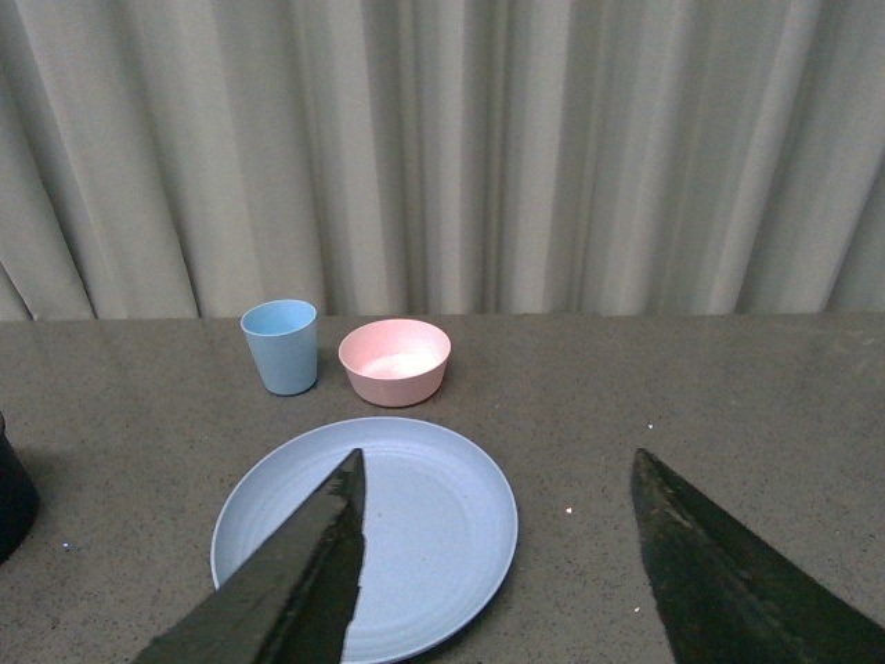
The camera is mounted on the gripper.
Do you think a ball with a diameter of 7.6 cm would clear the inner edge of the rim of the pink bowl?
yes
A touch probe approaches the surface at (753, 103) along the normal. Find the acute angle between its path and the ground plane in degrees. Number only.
2
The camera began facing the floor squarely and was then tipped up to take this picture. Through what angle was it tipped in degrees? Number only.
61
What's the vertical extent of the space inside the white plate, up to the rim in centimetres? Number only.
2.1
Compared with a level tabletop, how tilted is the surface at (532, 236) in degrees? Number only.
88
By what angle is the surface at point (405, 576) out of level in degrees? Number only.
1
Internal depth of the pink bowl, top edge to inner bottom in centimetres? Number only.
4.0
